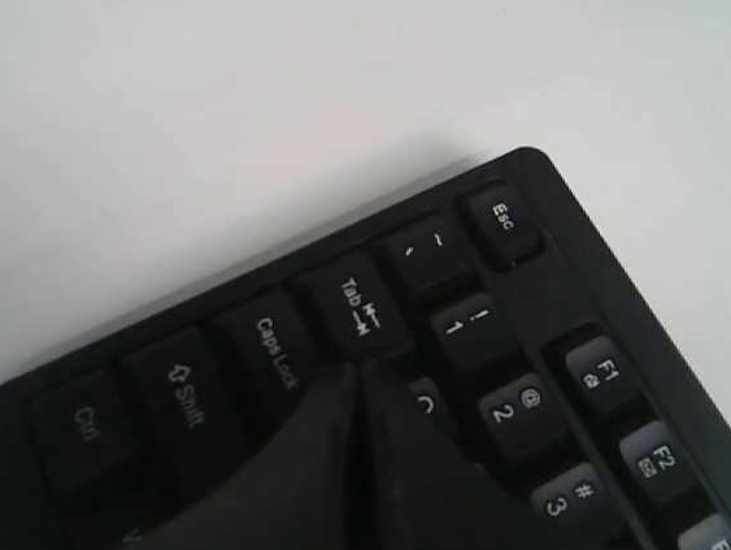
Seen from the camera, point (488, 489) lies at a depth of 7.4 centimeters.
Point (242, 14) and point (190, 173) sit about 5.1 centimeters from each other.
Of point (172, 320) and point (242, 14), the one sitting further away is point (242, 14).
